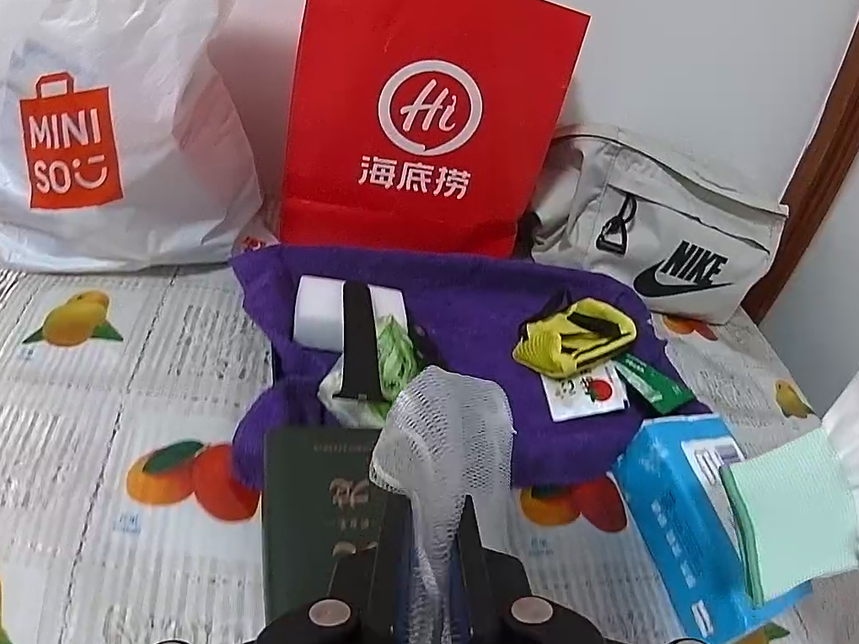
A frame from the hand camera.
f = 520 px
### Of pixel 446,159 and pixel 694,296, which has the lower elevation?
pixel 694,296

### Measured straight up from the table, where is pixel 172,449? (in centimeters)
about 0.0 cm

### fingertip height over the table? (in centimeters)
about 15.1 cm

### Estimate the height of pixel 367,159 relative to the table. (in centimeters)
about 9.8 cm

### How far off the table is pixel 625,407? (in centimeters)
about 2.4 cm

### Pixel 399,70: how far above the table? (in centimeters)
about 18.2 cm

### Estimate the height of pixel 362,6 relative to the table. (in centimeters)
about 22.9 cm

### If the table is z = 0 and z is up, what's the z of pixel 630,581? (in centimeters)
about 0.0 cm

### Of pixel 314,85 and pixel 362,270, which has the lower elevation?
pixel 362,270

